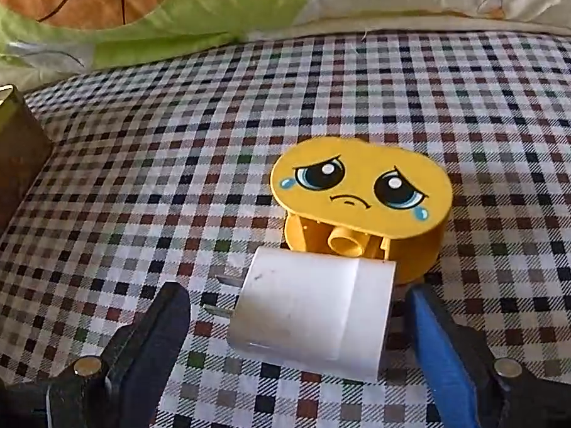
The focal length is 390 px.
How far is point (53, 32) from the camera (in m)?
0.21
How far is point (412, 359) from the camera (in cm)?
11.2
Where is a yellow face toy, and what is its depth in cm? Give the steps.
Pixel: (354, 198)
Edge pixels: (271, 175), (444, 229)
Size in pixels = √((444 − 271)² + (229 − 175)²) = 181 px
Real size ≈ 6.1 cm
Depth = focal length × real size / size in pixels = 390 × 6.1 / 181 = 13.1 cm
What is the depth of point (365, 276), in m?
0.11
